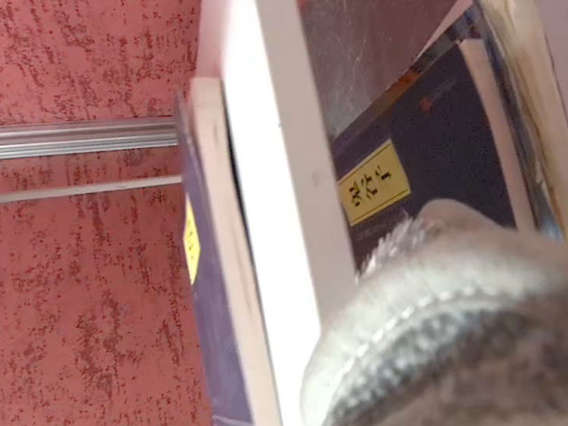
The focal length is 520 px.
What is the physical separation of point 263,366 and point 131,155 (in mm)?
771

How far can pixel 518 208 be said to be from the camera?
0.633 feet

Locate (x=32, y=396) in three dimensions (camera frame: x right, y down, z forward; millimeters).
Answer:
(-318, 225, 775)

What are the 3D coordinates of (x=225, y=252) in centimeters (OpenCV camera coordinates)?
(-1.9, 1.3, 19.7)

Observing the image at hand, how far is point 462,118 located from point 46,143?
2.559 ft

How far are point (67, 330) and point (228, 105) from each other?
689mm

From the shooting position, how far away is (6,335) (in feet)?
2.61

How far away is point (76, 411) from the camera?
775 mm

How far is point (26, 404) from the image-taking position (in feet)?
2.53

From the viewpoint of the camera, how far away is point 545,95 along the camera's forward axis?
0.19m

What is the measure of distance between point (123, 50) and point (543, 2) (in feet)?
2.06

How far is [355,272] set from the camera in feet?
0.42

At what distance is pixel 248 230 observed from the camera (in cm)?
19.1

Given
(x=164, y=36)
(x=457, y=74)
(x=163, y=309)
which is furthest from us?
(x=163, y=309)

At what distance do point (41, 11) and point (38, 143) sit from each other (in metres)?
0.25

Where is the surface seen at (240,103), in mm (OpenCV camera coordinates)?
(-13, -34, 182)

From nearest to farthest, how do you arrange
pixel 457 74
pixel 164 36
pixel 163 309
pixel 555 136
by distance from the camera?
pixel 555 136
pixel 457 74
pixel 164 36
pixel 163 309

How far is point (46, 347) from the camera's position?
2.614 ft

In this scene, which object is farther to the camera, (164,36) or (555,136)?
(164,36)

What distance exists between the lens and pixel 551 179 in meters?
0.18

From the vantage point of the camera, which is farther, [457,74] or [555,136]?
[457,74]

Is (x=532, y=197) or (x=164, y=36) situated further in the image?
(x=164, y=36)

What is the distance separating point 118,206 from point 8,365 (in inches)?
9.56
